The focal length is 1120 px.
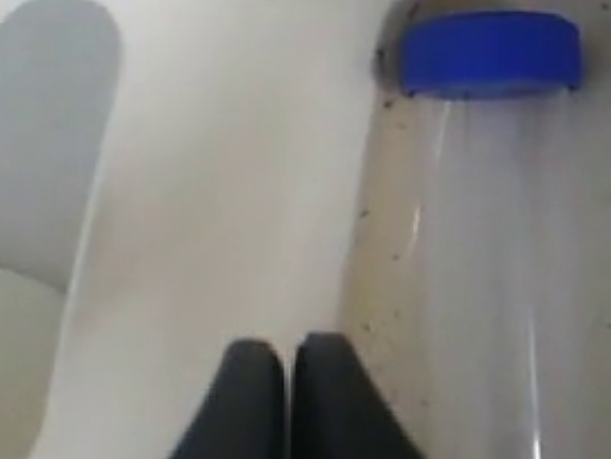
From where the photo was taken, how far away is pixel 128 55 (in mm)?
167

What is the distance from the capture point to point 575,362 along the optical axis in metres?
0.22

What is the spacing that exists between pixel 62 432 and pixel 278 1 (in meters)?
0.08

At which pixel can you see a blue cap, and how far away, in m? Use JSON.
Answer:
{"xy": [484, 53], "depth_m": 0.206}

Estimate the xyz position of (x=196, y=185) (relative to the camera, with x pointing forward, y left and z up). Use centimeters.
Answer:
(18.9, 1.8, 0.8)

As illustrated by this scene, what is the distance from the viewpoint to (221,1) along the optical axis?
0.585ft

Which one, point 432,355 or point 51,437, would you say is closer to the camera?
point 51,437

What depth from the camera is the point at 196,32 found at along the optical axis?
0.581 ft

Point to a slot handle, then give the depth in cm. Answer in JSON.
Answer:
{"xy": [7, 248], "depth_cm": 31.4}

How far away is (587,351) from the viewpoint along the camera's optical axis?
22.1 cm

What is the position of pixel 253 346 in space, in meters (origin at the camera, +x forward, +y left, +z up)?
(0.117, 0.005, -0.012)

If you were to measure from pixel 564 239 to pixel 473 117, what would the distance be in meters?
0.03

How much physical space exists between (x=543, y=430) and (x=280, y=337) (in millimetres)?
55

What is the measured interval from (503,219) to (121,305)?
8.6 centimetres

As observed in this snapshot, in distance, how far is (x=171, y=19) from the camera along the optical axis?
0.563 ft

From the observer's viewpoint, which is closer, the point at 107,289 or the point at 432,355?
the point at 107,289

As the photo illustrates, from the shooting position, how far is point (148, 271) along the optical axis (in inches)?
7.29

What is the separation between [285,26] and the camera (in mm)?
195
